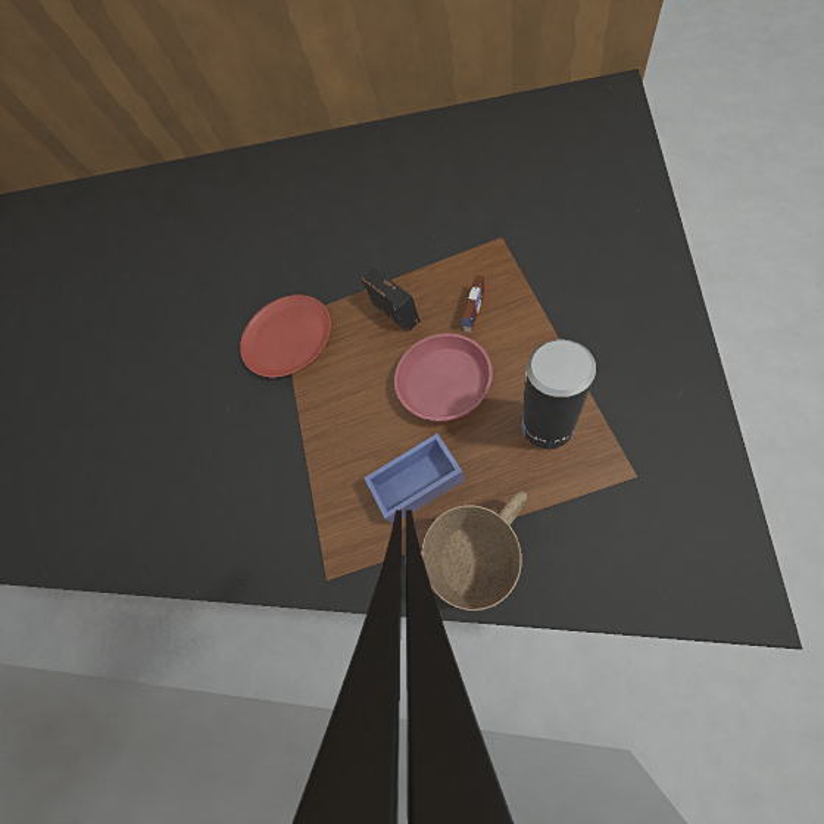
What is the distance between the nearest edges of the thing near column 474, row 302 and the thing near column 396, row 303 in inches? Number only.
2.4
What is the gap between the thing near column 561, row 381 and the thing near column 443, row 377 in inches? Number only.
1.7
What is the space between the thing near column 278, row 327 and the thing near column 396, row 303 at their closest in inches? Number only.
2.4
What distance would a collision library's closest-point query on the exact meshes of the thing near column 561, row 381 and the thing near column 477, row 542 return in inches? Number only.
2.3
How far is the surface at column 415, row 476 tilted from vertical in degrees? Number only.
89
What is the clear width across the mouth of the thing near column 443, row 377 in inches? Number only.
4.2
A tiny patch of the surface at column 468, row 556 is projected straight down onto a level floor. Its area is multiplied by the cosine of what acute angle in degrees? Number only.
0
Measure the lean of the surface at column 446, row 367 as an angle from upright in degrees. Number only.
90
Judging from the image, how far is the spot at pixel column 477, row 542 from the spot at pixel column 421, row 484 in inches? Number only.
3.3
